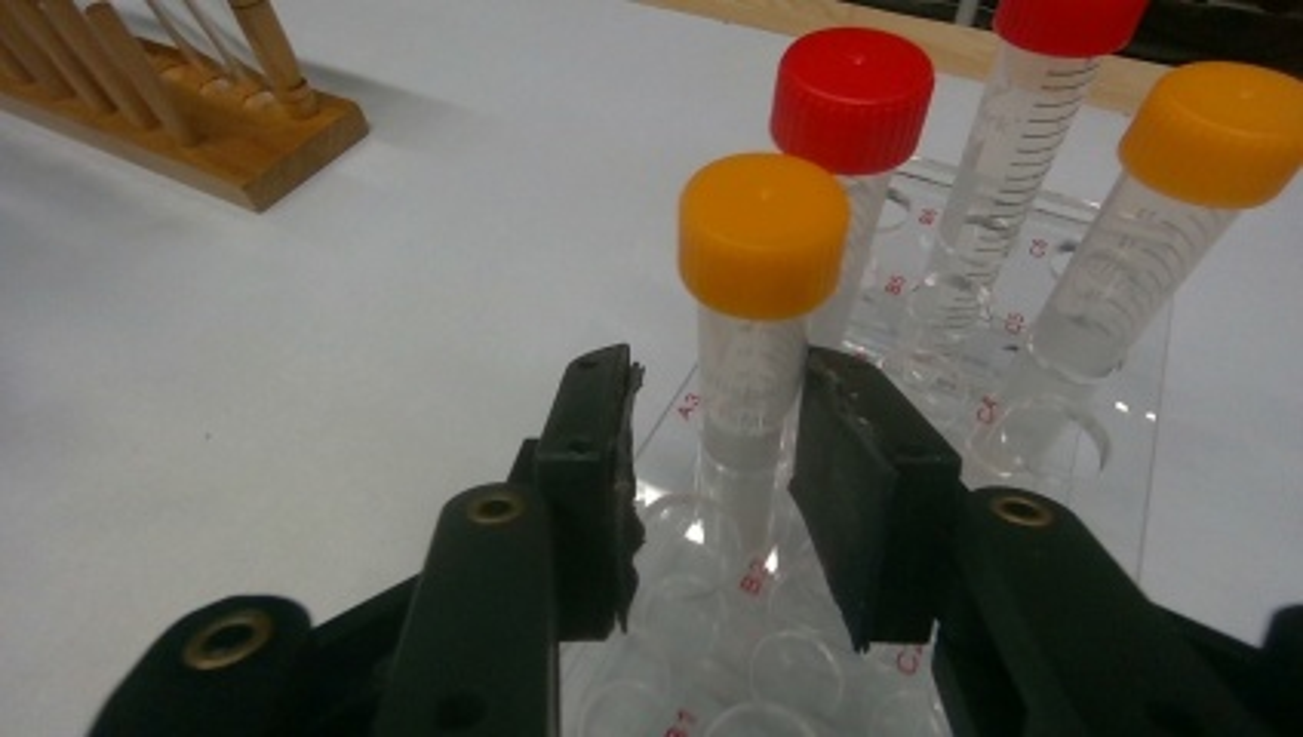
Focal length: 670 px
| true width of the orange cap near (763,204) | 0.7 inches. |
